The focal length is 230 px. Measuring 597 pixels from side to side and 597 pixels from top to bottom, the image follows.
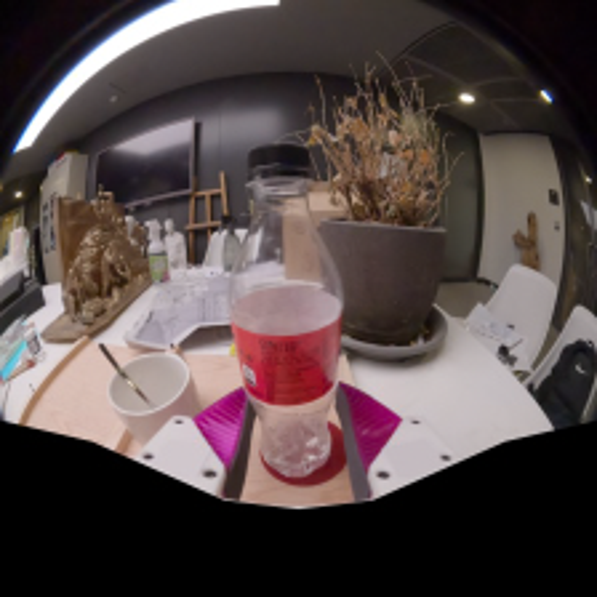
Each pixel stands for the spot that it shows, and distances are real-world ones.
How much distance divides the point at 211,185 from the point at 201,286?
1904mm

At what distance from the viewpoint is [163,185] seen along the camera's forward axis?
1.887 metres

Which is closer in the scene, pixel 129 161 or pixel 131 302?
pixel 131 302

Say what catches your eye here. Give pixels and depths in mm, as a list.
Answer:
- grey planter (390, 267): 296 mm
- small white bowl (147, 385): 199 mm
- bottle (286, 334): 95 mm
- white table (454, 387): 259 mm

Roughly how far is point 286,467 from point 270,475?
38 mm

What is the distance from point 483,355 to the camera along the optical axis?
12.33 inches

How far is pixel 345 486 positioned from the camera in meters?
0.153

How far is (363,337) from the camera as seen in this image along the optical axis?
0.363m

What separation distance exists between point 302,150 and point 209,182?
2418 mm

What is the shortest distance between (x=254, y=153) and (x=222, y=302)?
449 mm

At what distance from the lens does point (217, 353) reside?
361 mm

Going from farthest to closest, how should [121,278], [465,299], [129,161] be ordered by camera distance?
[465,299] → [129,161] → [121,278]

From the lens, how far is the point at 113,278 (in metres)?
0.524

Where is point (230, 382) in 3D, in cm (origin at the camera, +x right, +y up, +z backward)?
(-9.5, -11.6, -29.3)

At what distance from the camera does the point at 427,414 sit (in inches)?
8.89

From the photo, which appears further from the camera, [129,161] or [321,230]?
[129,161]

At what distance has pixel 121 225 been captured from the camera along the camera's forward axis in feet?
1.991

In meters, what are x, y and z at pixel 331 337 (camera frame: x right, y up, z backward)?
(0.015, -0.018, -0.106)
